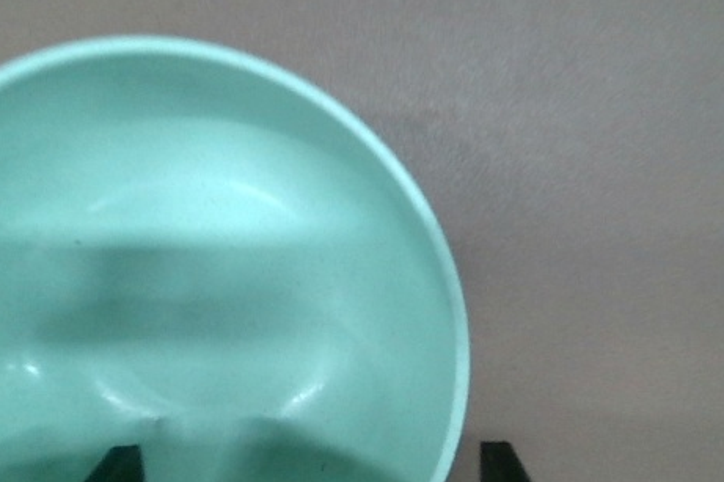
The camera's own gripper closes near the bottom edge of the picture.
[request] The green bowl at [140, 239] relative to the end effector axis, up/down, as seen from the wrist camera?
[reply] up: 5.8 centimeters
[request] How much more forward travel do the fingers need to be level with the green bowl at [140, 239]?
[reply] 1.4 centimeters
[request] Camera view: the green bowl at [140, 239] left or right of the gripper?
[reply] left
